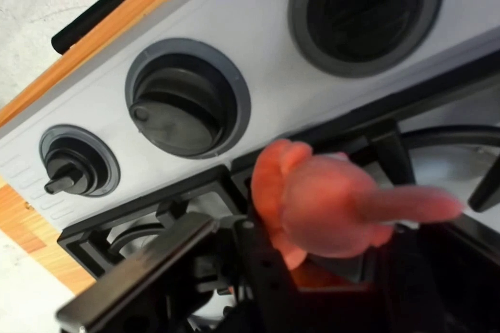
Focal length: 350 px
- Tell me the width of the large black knob in the real world. Report lengths in cm.
- roughly 5 centimeters
- Checking: how far is the large black knob at (x=178, y=115) from the grey cooktop at (x=270, y=96)? Report lengths in cm.
- roughly 4 centimeters
- Please tell me the depth of the grey cooktop as seen from the camera. Report lengths in cm.
- roughly 15 centimeters
